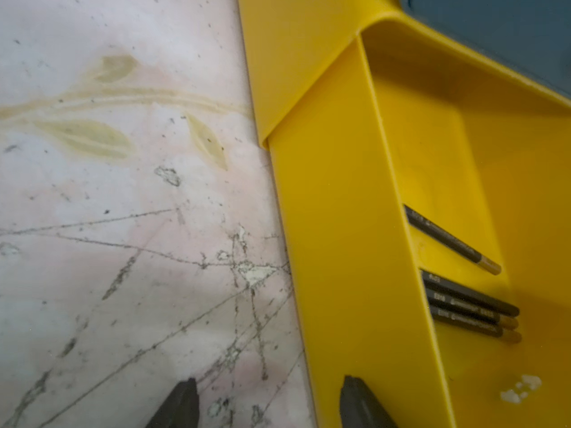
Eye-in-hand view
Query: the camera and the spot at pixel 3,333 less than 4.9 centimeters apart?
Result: No.
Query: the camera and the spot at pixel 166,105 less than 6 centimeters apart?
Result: No.
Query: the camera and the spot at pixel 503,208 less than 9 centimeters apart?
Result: No.
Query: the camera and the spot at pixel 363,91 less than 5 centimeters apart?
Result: No.
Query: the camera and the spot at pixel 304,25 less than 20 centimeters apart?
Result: Yes.
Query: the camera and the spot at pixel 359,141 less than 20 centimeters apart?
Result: Yes.
